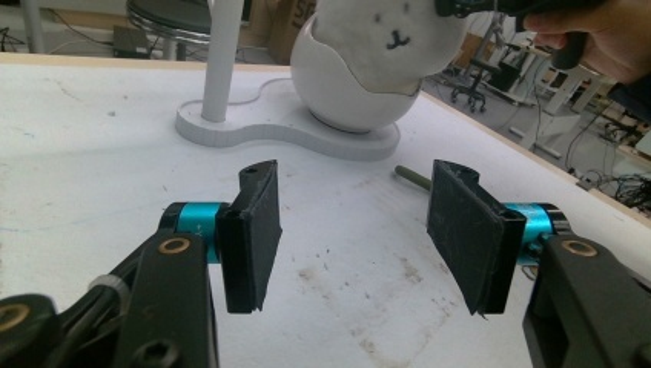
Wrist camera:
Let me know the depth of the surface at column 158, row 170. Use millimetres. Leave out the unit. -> 232
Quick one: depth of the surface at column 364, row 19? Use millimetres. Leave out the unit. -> 283
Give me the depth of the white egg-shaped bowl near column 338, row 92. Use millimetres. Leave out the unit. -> 303
